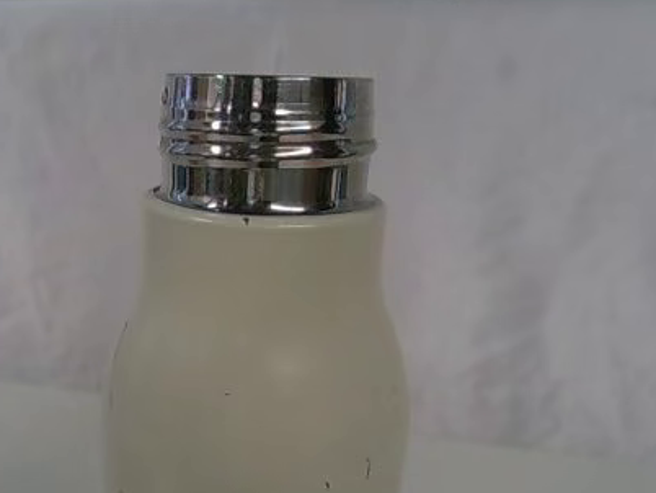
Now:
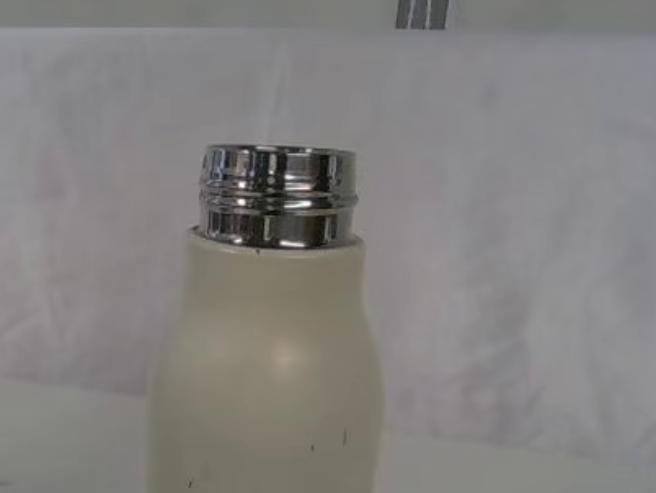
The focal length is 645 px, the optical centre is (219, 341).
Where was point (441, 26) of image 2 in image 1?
out of view
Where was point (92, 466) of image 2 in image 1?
[76, 475]
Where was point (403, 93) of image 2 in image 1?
[412, 67]
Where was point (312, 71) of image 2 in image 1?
[312, 43]
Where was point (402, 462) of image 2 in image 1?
[411, 468]
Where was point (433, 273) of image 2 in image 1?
[443, 262]
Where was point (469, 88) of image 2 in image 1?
[483, 61]
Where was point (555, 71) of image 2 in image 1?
[578, 40]
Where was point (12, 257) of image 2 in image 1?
out of view
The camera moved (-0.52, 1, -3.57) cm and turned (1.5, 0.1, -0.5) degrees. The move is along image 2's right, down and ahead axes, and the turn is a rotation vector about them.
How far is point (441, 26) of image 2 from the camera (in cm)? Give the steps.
Same point in image 1: out of view, so can't triangulate
Depth by eye ≈ 65.9 cm
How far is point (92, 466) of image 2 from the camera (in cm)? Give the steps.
Same point in image 1: (76, 475)
Lens distortion: small
Corrected for the turn = (76, 475) rotated by (-1.5, -0.1, 0.5) degrees = (73, 492)
Shift in y = 492 - 466 = 26 px
Pixels from centre = 492 - 341 = 151 px
Depth = (focal length * move down - pixels from centre * move ahead) / shift = (645 * 1 - 151 * (-3.57)) / 26 = (645 - (-539.07)) / 26 = 1184.07 / 26 = 45.5 cm
